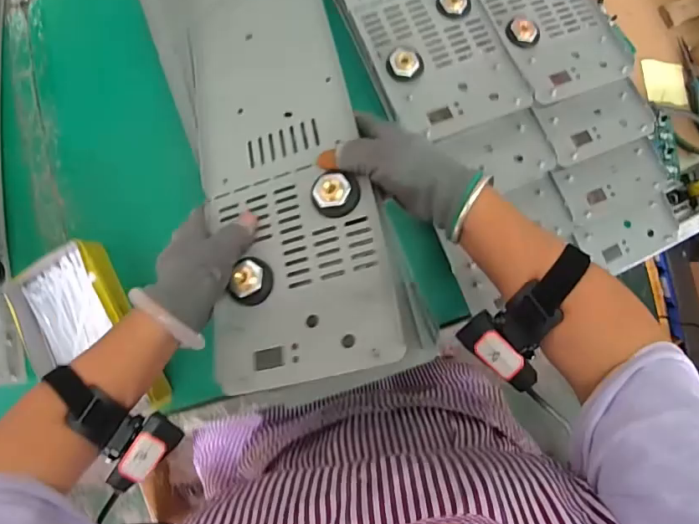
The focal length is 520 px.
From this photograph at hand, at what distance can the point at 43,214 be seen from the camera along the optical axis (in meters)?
0.549

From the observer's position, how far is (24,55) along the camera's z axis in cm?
54.9

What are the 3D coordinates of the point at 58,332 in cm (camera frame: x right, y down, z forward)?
(-33.6, 9.0, 52.9)

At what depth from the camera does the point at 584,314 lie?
0.314m

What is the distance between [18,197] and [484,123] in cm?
56.4

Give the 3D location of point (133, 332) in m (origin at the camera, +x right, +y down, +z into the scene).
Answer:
(-0.153, 0.053, 0.343)

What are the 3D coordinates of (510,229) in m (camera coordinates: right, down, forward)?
(0.113, -0.021, 0.349)

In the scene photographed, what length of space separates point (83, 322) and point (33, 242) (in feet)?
0.423

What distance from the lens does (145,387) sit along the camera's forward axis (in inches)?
13.70

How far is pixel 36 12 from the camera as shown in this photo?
55.6 cm

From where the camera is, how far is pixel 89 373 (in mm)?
324

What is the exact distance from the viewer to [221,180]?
0.434 m

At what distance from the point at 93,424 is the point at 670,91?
822 millimetres

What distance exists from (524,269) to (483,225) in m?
0.044

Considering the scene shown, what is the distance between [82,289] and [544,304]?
47.7 cm

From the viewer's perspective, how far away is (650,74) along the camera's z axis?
63.5cm

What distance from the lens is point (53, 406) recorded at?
0.299 metres
